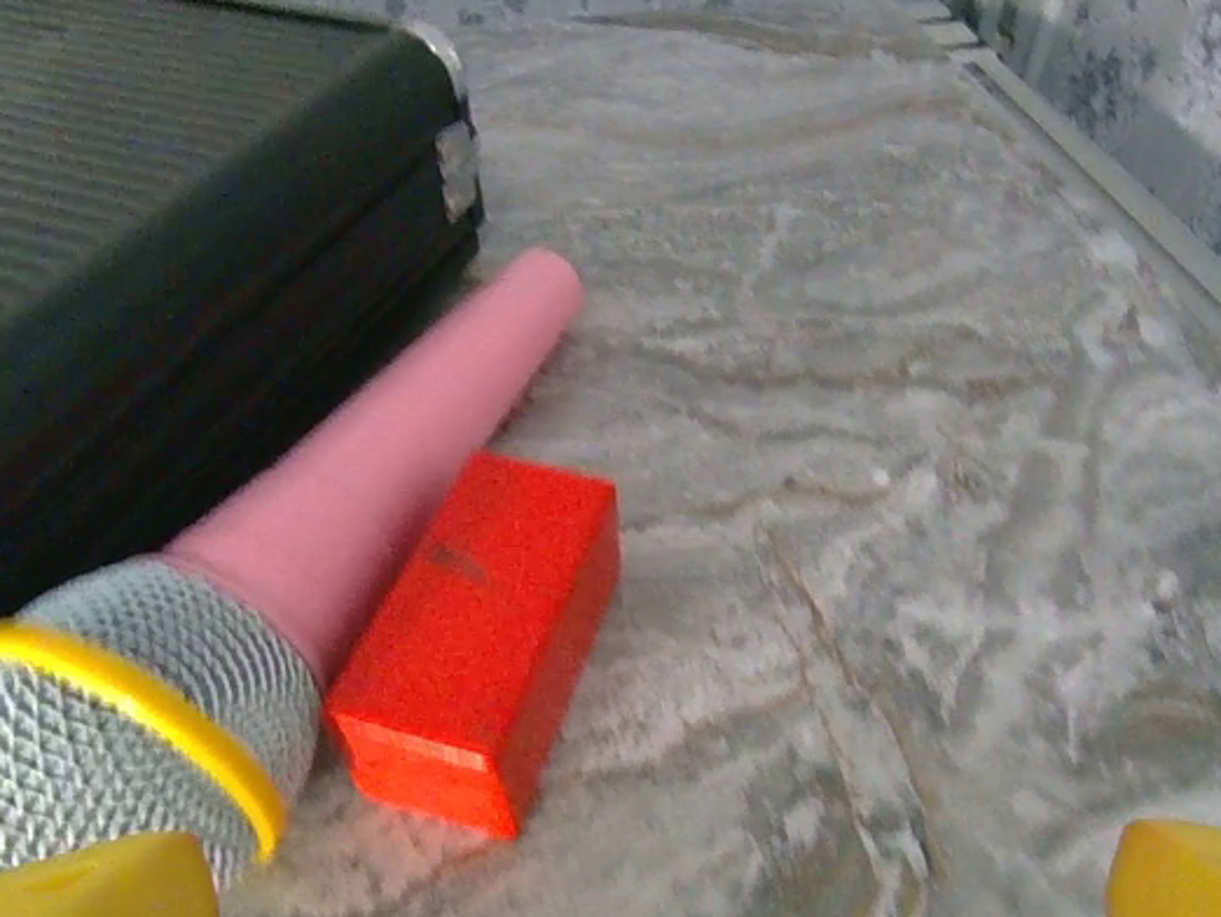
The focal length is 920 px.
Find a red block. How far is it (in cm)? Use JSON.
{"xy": [483, 639], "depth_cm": 14.7}
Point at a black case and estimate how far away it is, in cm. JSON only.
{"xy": [111, 246], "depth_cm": 15.5}
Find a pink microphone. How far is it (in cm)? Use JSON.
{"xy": [345, 515], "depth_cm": 16.4}
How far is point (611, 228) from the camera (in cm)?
27.7
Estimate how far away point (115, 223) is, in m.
0.160
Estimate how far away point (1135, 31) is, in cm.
38.0
